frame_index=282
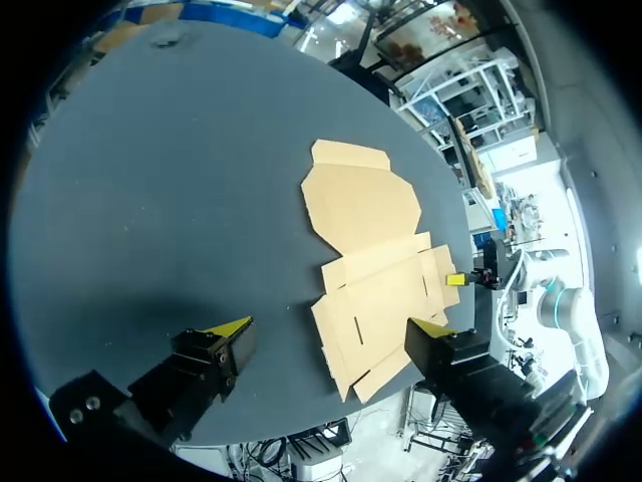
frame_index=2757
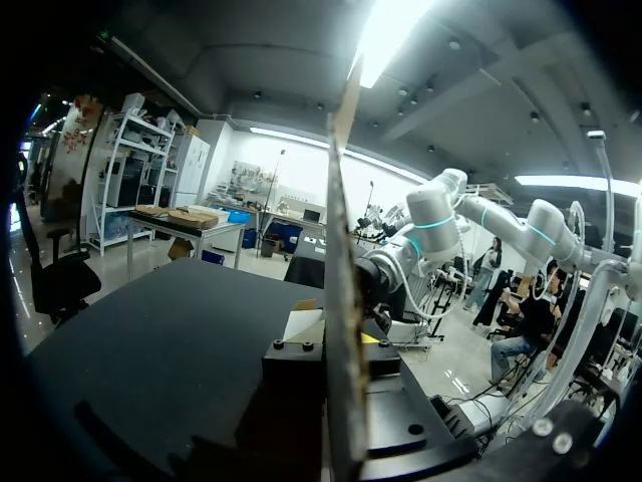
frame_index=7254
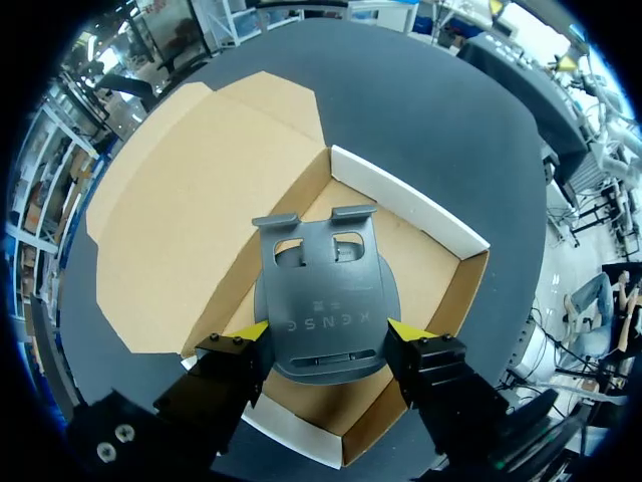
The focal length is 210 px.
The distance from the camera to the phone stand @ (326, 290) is 106 mm.
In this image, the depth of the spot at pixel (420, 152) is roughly 194 mm.
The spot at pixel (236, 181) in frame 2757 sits 4269 mm from the camera.
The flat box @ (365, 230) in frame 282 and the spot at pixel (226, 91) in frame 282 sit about 306 mm from each other.
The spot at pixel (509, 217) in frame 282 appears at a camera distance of 3076 mm.
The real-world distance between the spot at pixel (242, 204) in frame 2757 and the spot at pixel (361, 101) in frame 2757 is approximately 3228 mm.
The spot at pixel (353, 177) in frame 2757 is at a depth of 4690 mm.
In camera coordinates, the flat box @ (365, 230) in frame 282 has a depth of 324 mm.
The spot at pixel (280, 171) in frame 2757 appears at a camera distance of 4445 mm.
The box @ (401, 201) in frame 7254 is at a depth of 156 mm.
